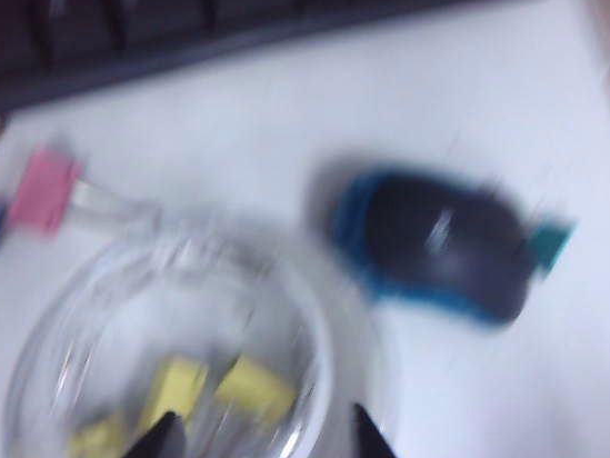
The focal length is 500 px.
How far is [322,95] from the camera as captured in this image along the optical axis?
216 millimetres

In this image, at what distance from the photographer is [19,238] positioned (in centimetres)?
17.3

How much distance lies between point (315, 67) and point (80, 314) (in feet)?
0.440

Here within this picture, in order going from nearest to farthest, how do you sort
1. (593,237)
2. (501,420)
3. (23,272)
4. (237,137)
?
1. (23,272)
2. (237,137)
3. (501,420)
4. (593,237)

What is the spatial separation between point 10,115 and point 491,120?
20.4 centimetres

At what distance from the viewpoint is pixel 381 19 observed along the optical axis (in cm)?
21.6

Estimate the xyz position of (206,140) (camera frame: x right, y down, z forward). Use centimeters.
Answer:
(-3.9, -3.5, 19.8)

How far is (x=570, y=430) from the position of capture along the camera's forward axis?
236 mm

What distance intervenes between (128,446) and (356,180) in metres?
0.125

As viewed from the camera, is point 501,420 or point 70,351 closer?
point 70,351

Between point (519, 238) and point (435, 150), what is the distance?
0.182 ft

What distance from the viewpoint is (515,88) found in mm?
250

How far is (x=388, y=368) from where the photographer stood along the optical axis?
0.210m

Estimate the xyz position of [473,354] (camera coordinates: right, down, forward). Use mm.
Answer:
(75, 56, 224)

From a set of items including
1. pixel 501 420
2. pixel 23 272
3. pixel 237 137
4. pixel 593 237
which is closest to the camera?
pixel 23 272

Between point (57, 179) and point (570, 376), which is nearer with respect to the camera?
point (57, 179)

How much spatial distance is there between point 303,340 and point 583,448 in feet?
0.488

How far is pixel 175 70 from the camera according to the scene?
0.608ft

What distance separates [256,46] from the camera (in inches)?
7.66

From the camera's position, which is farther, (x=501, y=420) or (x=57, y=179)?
(x=501, y=420)

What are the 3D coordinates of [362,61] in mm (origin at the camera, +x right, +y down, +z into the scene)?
(26, -75, 224)

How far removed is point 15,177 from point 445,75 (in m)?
0.185

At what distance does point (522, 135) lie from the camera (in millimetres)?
248
